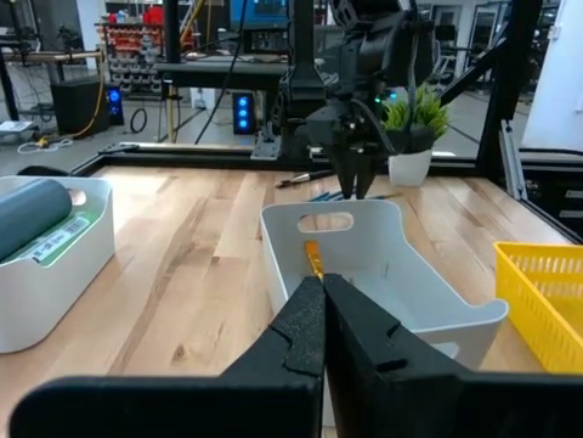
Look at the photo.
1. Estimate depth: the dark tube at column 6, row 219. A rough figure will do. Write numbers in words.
three hundred forty-three millimetres
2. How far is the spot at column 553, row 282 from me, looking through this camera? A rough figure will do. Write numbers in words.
three hundred eighty-three millimetres
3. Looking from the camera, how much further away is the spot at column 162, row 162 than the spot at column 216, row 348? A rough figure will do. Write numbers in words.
four hundred six millimetres
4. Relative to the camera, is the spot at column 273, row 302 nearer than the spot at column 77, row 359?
no
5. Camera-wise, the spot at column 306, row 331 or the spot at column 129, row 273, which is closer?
the spot at column 306, row 331
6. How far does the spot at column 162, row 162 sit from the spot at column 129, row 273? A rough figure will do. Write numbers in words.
three hundred fifty-nine millimetres
